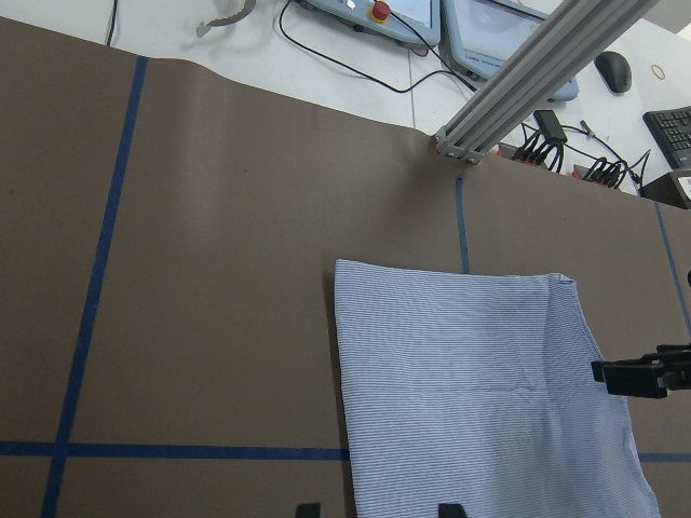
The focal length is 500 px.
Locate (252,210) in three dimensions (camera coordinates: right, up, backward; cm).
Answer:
(-9.8, 5.3, -52.6)

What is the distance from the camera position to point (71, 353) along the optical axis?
1.347 ft

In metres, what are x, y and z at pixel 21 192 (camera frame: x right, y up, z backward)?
(-0.287, 0.061, -0.442)

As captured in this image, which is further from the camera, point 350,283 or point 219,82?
point 219,82

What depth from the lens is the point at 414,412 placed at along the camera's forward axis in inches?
19.95

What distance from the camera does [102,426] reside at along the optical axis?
399 mm

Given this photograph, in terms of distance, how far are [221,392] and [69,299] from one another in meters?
0.151

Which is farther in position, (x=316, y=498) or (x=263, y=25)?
(x=263, y=25)

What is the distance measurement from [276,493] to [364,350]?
6.14 inches

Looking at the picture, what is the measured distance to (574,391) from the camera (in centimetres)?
59.9

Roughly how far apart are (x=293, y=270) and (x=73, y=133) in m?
0.248

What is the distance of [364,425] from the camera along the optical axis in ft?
1.577

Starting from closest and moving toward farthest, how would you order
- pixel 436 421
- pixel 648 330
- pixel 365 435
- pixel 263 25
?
pixel 365 435 → pixel 436 421 → pixel 648 330 → pixel 263 25

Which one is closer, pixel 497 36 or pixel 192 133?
pixel 192 133

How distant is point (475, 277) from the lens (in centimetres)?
60.6

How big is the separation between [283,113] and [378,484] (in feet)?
1.356

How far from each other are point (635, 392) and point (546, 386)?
0.137 metres

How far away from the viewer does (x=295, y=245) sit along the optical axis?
0.532 meters

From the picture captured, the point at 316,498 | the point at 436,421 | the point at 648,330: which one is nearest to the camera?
the point at 316,498

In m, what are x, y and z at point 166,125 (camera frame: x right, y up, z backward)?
(-0.187, 0.142, -0.524)

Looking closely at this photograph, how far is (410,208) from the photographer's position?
614 millimetres

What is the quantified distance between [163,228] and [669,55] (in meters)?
1.399

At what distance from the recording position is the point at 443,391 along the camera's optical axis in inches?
20.91
